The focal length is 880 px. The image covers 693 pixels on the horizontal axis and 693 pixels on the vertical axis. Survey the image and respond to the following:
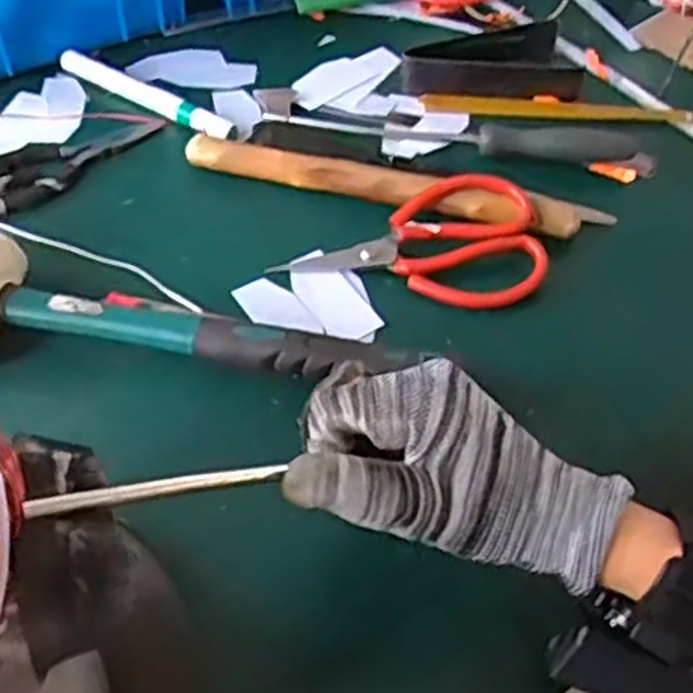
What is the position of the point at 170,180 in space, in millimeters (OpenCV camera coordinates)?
(-111, -106, 569)

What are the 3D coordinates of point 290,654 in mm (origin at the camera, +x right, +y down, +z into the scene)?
(-25, 140, 415)

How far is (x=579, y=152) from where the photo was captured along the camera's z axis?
1.923 ft

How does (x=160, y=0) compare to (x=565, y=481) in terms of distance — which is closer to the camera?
(x=565, y=481)

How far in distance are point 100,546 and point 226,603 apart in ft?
0.526

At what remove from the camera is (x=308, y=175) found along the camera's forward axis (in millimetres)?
560

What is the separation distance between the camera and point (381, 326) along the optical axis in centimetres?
49.7

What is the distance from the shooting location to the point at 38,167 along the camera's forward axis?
0.562 metres

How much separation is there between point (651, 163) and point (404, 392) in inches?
13.26

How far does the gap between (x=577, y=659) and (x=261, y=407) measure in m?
0.198

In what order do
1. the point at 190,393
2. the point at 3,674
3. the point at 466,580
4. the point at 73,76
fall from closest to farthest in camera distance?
the point at 3,674
the point at 466,580
the point at 190,393
the point at 73,76

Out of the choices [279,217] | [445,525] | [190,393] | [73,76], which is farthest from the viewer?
[73,76]

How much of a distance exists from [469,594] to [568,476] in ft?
0.268

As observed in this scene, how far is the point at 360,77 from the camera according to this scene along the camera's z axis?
2.088 feet

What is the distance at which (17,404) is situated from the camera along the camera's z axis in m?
0.485

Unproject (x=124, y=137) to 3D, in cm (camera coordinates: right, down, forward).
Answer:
(-14.6, -13.8, 59.2)

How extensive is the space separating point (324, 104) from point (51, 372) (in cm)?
27.0

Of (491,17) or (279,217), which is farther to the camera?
(491,17)

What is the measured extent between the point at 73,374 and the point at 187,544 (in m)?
0.125

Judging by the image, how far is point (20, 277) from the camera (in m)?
0.484

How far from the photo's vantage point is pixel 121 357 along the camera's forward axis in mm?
484

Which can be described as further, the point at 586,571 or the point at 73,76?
the point at 73,76

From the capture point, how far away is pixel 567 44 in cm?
68.2
